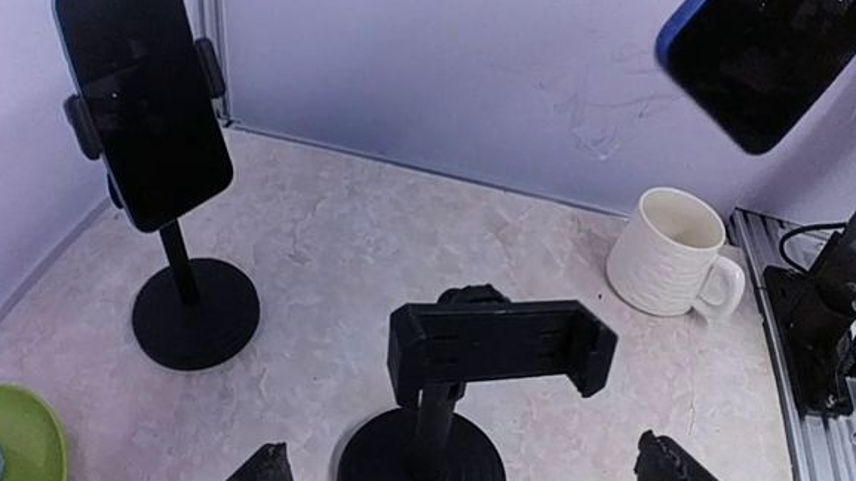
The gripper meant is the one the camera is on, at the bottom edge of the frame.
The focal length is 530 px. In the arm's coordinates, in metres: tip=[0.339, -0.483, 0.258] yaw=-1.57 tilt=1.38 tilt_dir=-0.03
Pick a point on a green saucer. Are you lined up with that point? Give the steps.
Green saucer: pixel (45, 480)
Where the gripper would land if lowered vertically: below the picture
Error right in the picture ≈ -0.264 m
Error up in the picture ≈ 0.044 m
Picture right, in the arm's axes = (cos(yaw), sin(yaw)) = (cos(-1.57), sin(-1.57)) = (0.001, -1.000)
Picture up, in the arm's axes = (-sin(yaw), cos(yaw)) = (1.000, 0.001)
Move = error right × picture right + error up × picture up = -0.264 × (0.001, -1.000) + 0.044 × (1.000, 0.001) = (0.044, 0.264) m
New position = tip + move = (0.339, -0.483) + (0.044, 0.264) = (0.383, -0.219) m
Length of the move = √(0.044² + 0.264²) = 0.268 m
Lined up (within 0.02 m)? 0.268 ≥ 0.02, so no
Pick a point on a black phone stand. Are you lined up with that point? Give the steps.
Black phone stand: pixel (420, 475)
Where the gripper would land if lowered vertically: below the picture
Error right in the picture ≈ -0.001 m
Error up in the picture ≈ 0.096 m
Picture right, in the arm's axes = (cos(yaw), sin(yaw)) = (cos(-1.57), sin(-1.57)) = (0.001, -1.000)
Picture up, in the arm's axes = (-sin(yaw), cos(yaw)) = (1.000, 0.001)
Move = error right × picture right + error up × picture up = -0.001 × (0.001, -1.000) + 0.096 × (1.000, 0.001) = (0.096, 0.001) m
New position = tip + move = (0.339, -0.483) + (0.096, 0.001) = (0.435, -0.482) m
Length of the move = √(0.096² + 0.001²) = 0.096 m
Lined up (within 0.02 m)? 0.096 ≥ 0.02, so no
